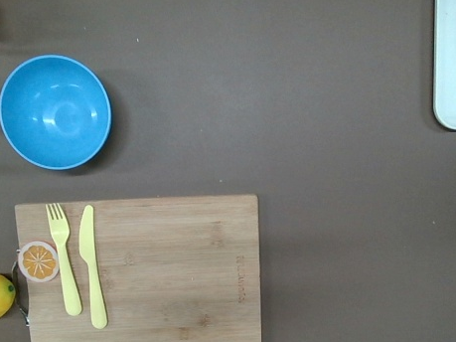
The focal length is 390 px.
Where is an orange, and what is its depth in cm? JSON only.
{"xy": [38, 262], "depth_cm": 52.6}
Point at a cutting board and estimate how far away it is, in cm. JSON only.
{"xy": [177, 257], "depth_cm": 53.2}
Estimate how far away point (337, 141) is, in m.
0.528
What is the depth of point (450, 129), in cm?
52.7
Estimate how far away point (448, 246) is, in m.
0.551
